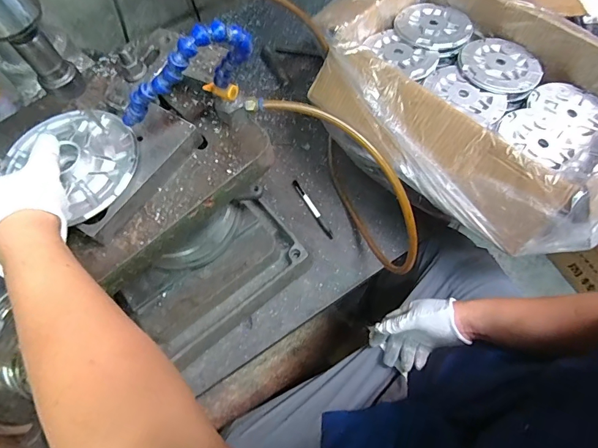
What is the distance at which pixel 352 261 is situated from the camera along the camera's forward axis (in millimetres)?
705

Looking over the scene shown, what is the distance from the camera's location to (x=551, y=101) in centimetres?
61.2

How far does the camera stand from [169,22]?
1147 mm

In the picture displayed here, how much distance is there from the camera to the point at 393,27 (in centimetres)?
71.1

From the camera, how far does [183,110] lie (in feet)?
1.56

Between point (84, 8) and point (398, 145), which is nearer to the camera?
point (398, 145)

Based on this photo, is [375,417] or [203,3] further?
[203,3]

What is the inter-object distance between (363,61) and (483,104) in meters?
0.20

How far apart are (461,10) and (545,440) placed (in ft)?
2.35

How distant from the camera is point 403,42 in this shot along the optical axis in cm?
68.1

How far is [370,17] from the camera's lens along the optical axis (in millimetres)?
667

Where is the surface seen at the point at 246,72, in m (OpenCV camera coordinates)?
(-0.120, -0.357, 0.928)

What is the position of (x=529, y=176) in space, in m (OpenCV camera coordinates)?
(0.305, -0.064, 0.503)

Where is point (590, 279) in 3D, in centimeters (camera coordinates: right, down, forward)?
(87.9, 16.7, 114.9)

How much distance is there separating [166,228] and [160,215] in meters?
0.02

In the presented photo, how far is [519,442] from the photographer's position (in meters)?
0.27

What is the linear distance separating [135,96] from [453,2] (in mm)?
633

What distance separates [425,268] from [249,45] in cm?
49.1

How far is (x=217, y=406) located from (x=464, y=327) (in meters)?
0.59

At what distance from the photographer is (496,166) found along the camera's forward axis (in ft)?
1.73

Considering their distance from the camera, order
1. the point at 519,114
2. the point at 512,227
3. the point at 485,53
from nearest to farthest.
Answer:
the point at 512,227 → the point at 519,114 → the point at 485,53

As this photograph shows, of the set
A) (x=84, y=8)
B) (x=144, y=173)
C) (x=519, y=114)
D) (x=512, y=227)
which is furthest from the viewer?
(x=84, y=8)
